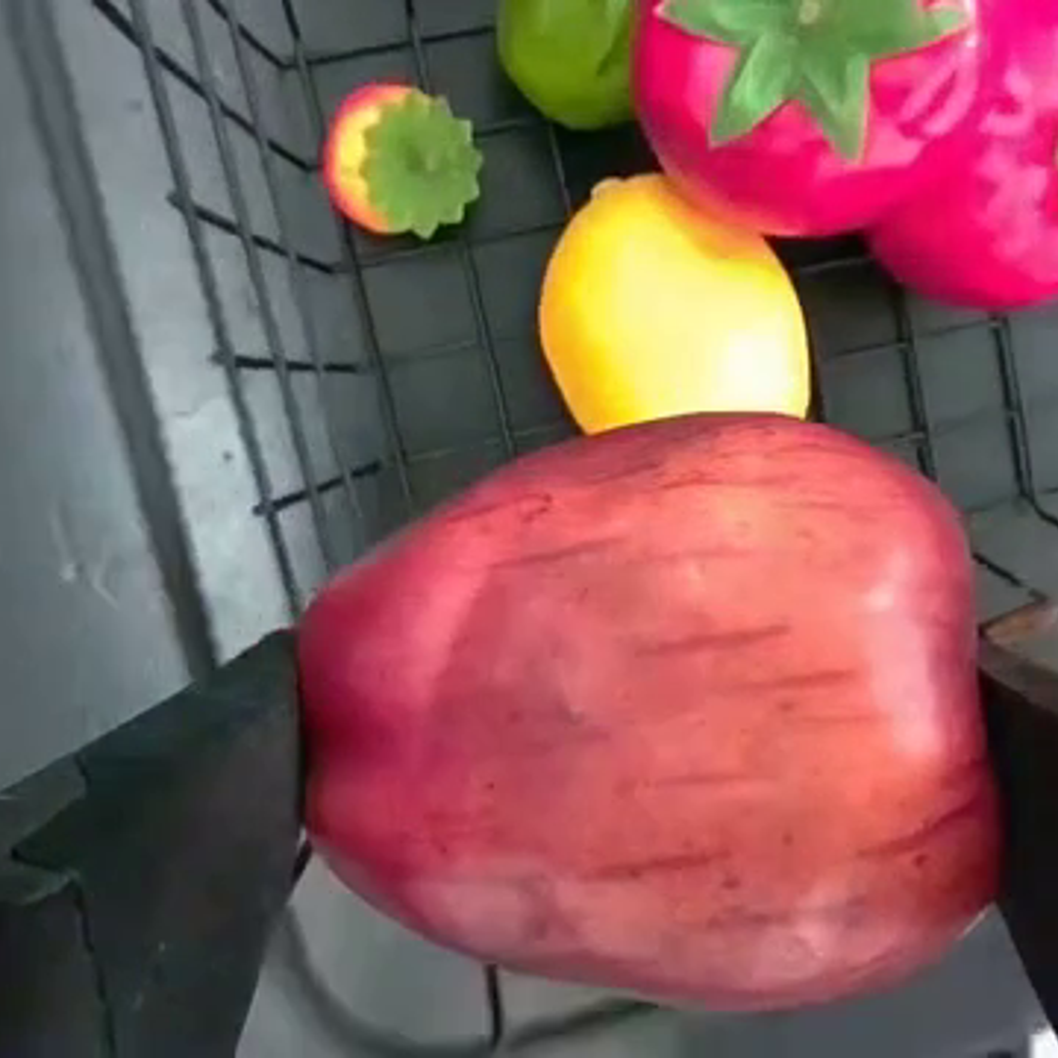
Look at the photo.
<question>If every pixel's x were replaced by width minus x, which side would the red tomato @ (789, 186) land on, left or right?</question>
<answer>left</answer>
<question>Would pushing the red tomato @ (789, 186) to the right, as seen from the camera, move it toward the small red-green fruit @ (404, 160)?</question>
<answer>no</answer>
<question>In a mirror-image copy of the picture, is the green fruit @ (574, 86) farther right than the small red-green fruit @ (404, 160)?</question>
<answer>no</answer>
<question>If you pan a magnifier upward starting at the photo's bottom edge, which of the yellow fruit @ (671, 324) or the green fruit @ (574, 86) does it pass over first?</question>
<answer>the yellow fruit</answer>
